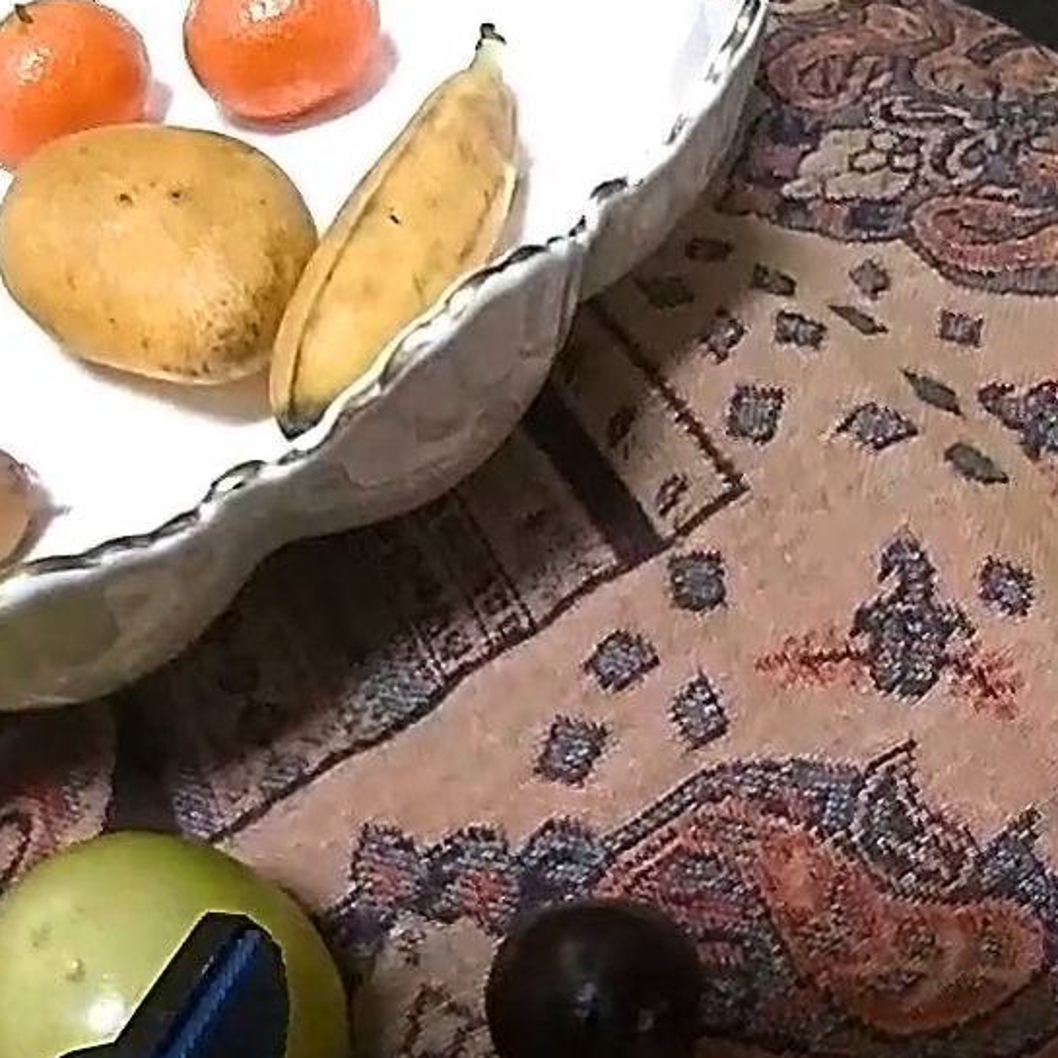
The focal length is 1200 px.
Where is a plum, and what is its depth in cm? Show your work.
Location: (596, 1010)
Edge pixels: (486, 981), (697, 1041)
Apparent size = √((697 - 486)² + (1041 - 981)²) = 219 px
Physical size ≈ 2.6 cm
Depth = focal length · physical size / apparent size = 1200 · 2.6 / 219 = 14.2 cm
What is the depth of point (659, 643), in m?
0.179
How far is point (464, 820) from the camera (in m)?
0.167
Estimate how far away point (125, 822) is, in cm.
17.0
